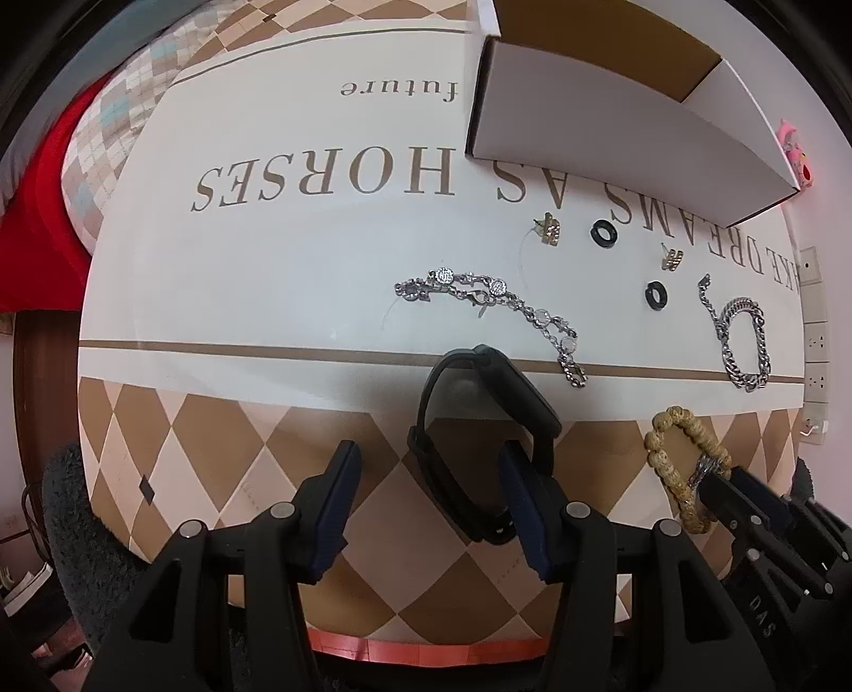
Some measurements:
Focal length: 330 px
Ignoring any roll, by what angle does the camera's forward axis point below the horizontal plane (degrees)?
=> 86
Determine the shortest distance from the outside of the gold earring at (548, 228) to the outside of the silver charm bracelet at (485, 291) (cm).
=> 2.7
